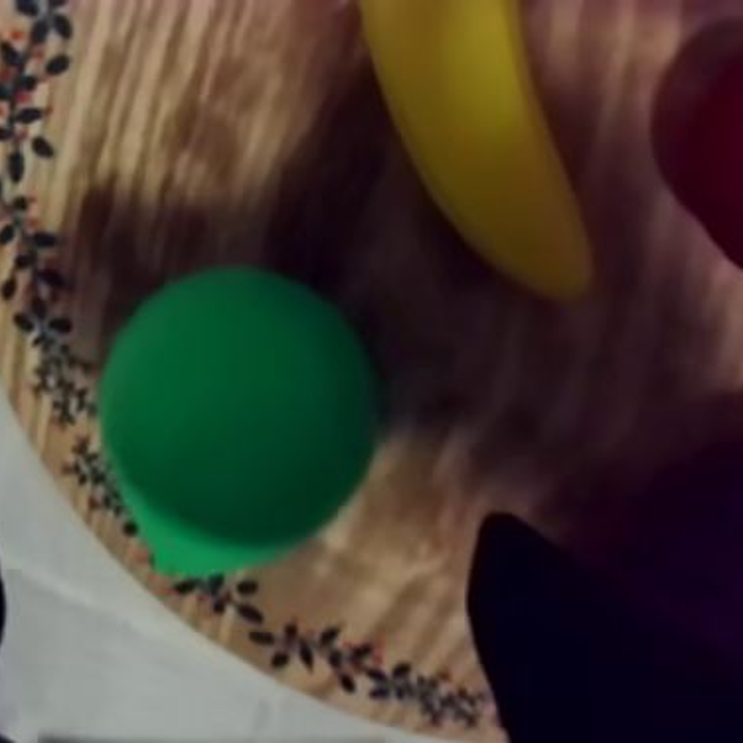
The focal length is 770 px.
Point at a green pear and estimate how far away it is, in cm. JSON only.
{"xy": [240, 415], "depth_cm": 15.3}
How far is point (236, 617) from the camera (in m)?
0.233
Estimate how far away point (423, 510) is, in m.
0.204
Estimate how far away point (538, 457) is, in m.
0.188
